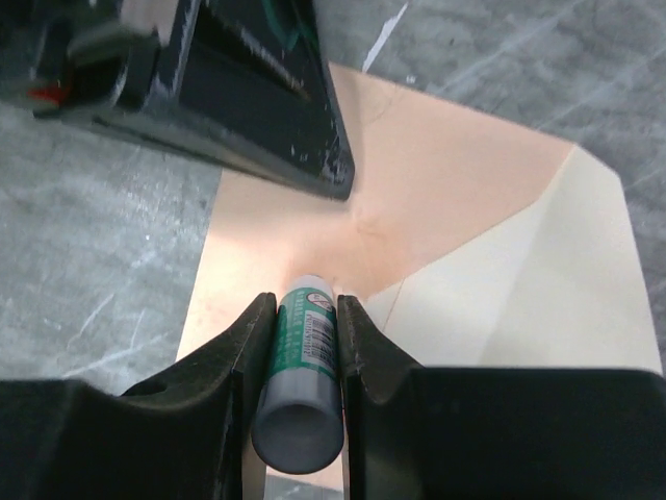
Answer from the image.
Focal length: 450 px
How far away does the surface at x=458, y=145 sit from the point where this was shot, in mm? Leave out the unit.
152

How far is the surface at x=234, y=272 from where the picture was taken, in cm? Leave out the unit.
16.5

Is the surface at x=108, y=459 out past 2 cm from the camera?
yes

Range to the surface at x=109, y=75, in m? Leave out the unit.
0.076

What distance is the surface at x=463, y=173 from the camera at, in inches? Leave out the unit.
6.1

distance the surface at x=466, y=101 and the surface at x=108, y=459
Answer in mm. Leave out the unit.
144

